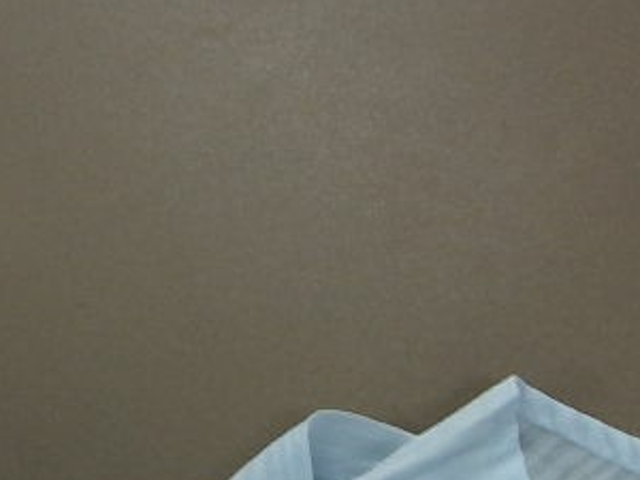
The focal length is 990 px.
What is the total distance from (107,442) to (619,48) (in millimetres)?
159

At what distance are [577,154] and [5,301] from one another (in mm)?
147

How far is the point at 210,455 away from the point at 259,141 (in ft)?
0.27

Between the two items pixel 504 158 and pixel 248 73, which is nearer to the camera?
pixel 504 158

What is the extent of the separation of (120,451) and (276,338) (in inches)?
1.77

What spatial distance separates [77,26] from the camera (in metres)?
0.28

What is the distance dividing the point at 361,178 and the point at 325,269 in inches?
1.02

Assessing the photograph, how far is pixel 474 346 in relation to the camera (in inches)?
8.84

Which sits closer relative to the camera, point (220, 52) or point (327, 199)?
point (327, 199)

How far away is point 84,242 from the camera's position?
252 millimetres

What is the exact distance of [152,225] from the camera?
251mm

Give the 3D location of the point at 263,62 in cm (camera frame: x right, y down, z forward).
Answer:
(-1.5, -4.8, 26.5)

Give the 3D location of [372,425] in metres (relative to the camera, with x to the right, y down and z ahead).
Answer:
(0.012, 0.041, 0.220)

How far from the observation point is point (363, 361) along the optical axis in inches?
8.94

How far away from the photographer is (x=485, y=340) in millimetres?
225

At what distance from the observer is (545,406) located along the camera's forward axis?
214mm

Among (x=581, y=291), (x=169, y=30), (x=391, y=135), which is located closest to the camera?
(x=581, y=291)

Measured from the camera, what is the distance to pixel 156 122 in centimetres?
26.3

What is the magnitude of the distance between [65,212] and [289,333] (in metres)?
0.07

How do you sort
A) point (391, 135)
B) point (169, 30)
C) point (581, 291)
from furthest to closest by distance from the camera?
point (169, 30)
point (391, 135)
point (581, 291)

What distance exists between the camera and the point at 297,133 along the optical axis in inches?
10.05

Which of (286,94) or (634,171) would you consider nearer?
(634,171)

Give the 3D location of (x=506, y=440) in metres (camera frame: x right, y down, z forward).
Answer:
(0.039, 0.043, 0.211)
